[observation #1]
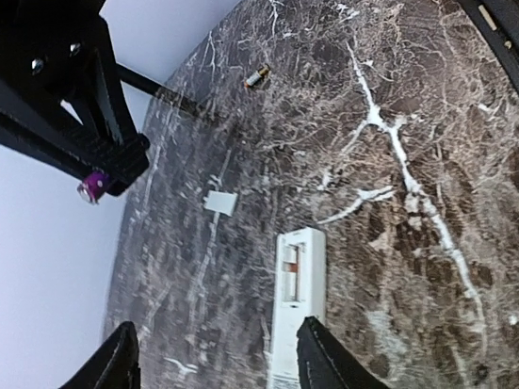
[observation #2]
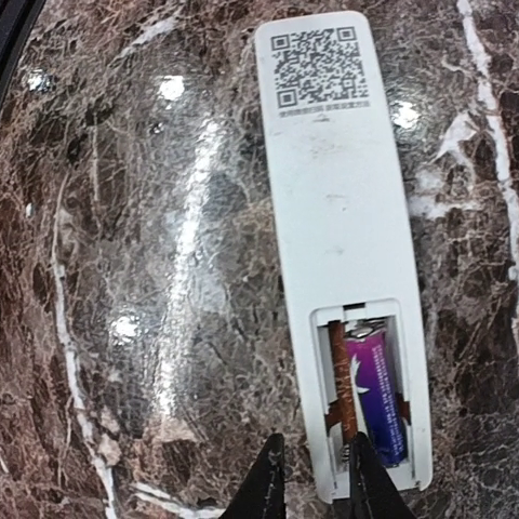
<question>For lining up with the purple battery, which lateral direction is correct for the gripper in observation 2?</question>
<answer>Right.</answer>
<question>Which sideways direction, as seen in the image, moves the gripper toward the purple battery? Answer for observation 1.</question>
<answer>Left.</answer>
